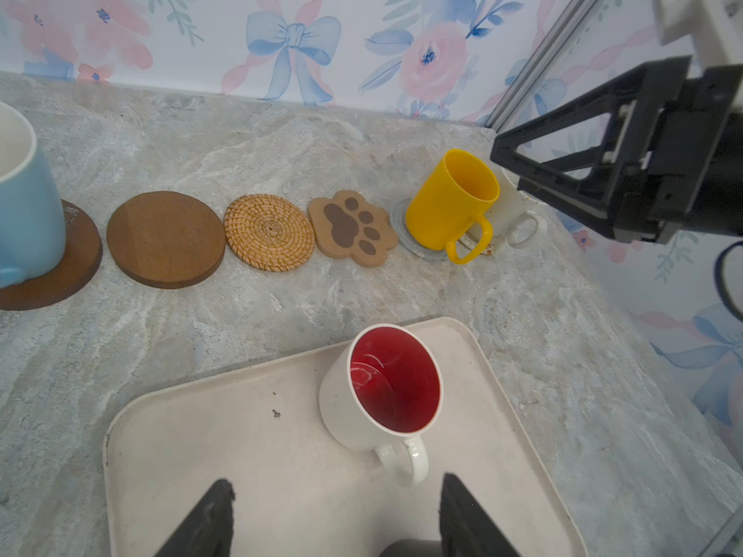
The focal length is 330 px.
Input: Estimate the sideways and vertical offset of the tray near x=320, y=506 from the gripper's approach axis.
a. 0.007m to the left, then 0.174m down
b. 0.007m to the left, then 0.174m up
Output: a. 0.007m to the left, then 0.174m down
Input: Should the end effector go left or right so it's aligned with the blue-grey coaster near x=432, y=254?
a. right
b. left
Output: a. right
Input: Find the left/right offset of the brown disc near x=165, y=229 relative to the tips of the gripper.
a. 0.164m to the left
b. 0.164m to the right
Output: a. 0.164m to the left
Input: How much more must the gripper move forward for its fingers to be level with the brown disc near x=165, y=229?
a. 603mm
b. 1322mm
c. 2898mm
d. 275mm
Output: d. 275mm
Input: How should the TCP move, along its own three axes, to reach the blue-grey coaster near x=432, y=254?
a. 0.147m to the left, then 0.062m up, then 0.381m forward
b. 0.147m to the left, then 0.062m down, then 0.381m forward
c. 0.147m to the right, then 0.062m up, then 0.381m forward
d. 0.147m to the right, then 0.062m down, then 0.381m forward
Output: d. 0.147m to the right, then 0.062m down, then 0.381m forward
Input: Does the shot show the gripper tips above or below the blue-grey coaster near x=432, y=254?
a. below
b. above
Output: a. below
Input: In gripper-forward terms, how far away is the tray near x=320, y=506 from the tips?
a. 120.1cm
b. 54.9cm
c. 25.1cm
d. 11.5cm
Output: d. 11.5cm
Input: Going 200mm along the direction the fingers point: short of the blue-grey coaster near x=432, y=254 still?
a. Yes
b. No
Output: a. Yes
